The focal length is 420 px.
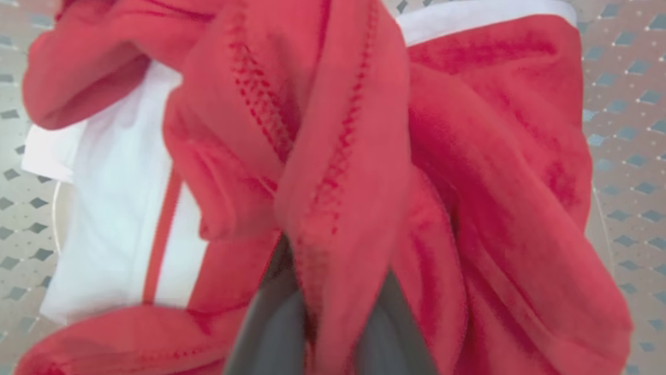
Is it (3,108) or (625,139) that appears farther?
(625,139)

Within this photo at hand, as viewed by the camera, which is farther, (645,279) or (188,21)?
(645,279)

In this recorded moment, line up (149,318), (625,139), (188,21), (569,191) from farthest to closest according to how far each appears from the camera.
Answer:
1. (625,139)
2. (569,191)
3. (149,318)
4. (188,21)

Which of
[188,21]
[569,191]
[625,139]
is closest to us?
[188,21]

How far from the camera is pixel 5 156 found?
15.1cm

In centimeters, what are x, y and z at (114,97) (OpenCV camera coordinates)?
(-6.2, -2.6, 11.8)

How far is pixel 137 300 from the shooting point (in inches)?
4.87

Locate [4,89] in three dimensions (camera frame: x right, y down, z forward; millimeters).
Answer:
(-105, -31, 131)

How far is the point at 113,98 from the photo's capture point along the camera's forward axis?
0.385 ft

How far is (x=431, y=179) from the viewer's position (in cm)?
13.3

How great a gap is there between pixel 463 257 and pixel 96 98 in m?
0.119

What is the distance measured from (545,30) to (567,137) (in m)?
0.043

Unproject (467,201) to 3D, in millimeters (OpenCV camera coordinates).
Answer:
(41, 4, 124)

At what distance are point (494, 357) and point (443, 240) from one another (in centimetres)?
3.9

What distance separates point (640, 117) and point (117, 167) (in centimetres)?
19.0

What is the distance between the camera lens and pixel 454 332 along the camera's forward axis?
127 mm

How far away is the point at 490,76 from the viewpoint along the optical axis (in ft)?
0.513

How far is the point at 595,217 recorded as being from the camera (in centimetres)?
19.5

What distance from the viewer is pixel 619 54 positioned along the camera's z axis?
6.15 inches

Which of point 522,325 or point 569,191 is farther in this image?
point 569,191

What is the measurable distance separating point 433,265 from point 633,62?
0.113 meters

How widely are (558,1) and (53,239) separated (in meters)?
0.232

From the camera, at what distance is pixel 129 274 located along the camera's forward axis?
12.3 centimetres
